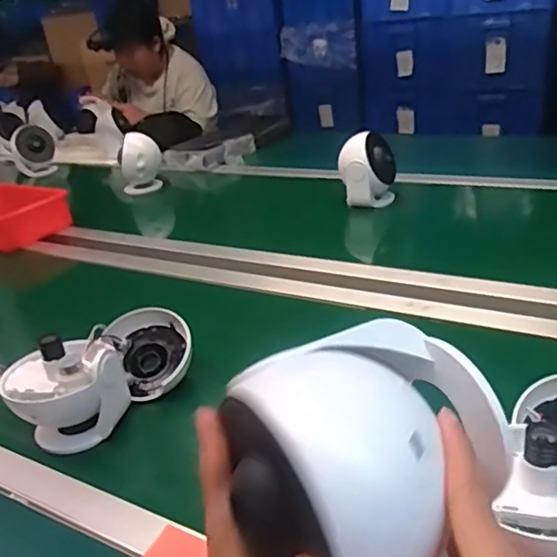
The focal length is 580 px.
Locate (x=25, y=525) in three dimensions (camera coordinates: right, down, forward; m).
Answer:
(-0.228, 0.224, 0.519)

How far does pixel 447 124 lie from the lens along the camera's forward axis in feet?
8.73

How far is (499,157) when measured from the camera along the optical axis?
2560 mm

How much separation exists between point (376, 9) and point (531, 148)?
91.9 cm

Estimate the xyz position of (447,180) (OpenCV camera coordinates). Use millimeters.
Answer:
(353, -202, 1226)

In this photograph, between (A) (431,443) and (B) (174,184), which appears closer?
(A) (431,443)

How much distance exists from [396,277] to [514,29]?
6.352ft

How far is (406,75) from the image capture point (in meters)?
2.74

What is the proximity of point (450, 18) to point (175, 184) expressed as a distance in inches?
61.96

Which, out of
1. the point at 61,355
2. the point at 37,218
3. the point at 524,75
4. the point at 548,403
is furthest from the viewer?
the point at 524,75

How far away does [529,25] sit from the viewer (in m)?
2.31

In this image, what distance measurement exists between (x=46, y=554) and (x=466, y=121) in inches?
99.00

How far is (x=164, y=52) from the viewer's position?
209.7 cm

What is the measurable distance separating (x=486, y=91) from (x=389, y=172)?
158.4 cm

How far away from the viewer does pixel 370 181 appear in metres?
1.14

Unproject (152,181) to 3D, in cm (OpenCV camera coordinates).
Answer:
(-31.0, -23.8, 148.0)

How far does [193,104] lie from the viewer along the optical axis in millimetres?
2115

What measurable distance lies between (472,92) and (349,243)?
161.7 cm

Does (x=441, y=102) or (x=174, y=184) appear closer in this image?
(x=174, y=184)

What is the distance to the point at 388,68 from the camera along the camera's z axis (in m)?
2.79

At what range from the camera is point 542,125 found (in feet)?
8.12

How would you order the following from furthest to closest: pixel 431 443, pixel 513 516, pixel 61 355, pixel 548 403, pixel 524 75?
pixel 524 75 → pixel 61 355 → pixel 548 403 → pixel 513 516 → pixel 431 443

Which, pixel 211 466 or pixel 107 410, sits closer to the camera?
pixel 211 466
